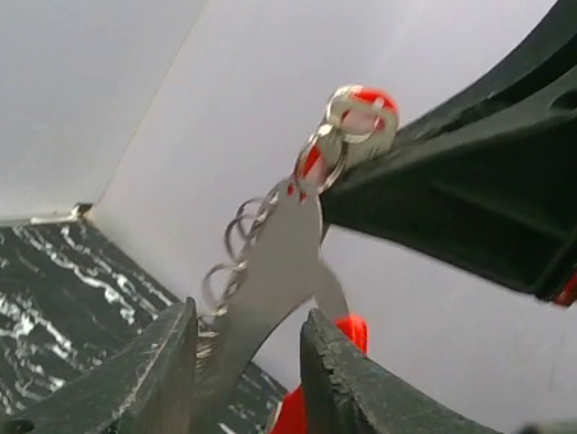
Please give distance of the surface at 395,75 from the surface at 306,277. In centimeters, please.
In the real scene, the surface at 395,75 and the surface at 306,277 are separated by 55.8 cm, point to point.
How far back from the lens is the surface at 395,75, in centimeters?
The surface at 395,75 is at a depth of 69.1 cm.
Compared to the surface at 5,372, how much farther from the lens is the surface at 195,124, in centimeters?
Measured from the camera, the surface at 195,124 sits behind the surface at 5,372 by 33.1 cm.
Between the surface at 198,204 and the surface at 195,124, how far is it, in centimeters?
As the crow flies, the surface at 195,124 to the surface at 198,204 is 10.6 cm.
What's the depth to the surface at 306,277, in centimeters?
From where the picture was taken, the surface at 306,277 is about 17.4 cm away.
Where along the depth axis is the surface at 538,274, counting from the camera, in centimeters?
The camera sees the surface at 538,274 at a depth of 20.2 cm.
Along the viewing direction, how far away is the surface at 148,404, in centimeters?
The camera is separated from the surface at 148,404 by 8.4 cm.
